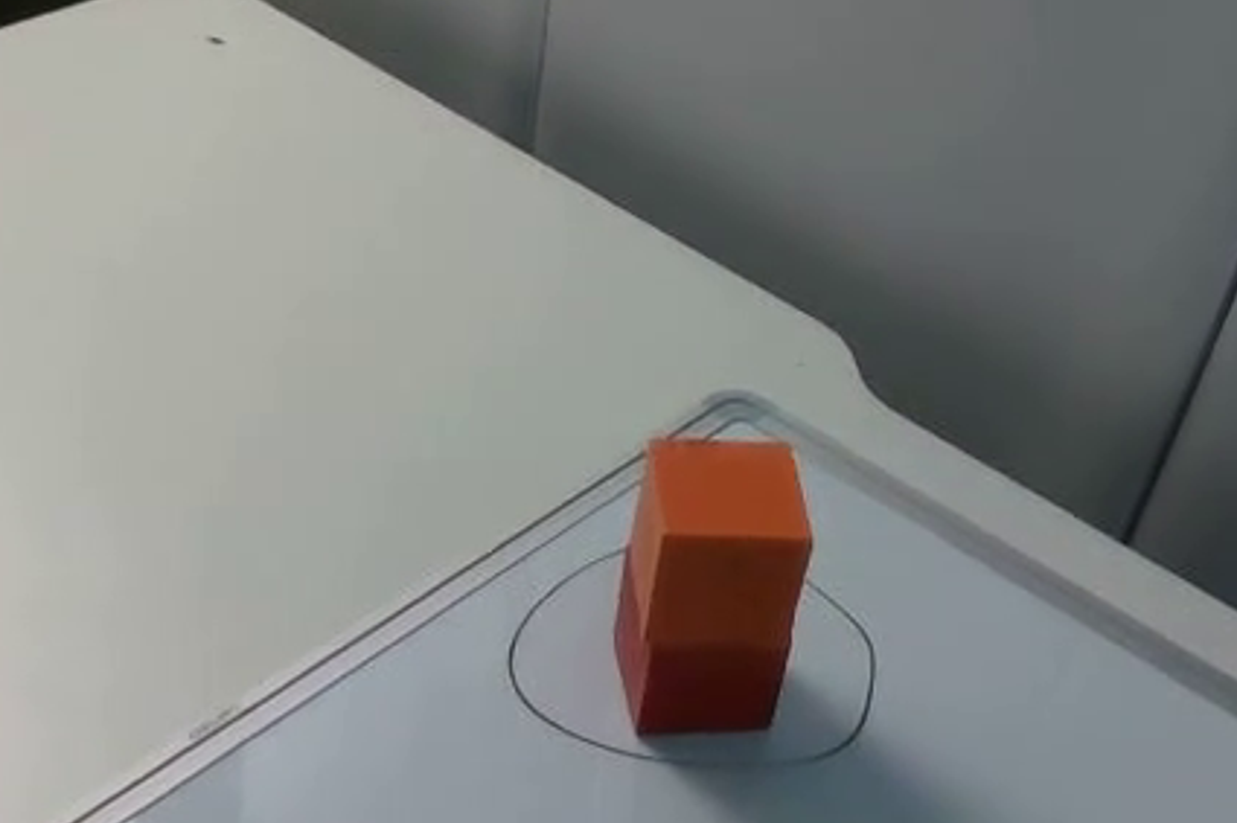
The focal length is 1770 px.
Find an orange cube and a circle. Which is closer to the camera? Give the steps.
Orange cube: at (717, 553), depth ≈ 56.3 cm
Circle: at (563, 661), depth ≈ 65.2 cm
Depths: 56.3 < 65.2
Answer: orange cube
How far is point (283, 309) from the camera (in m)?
0.823
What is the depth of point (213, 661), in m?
0.648
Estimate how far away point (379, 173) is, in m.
0.924
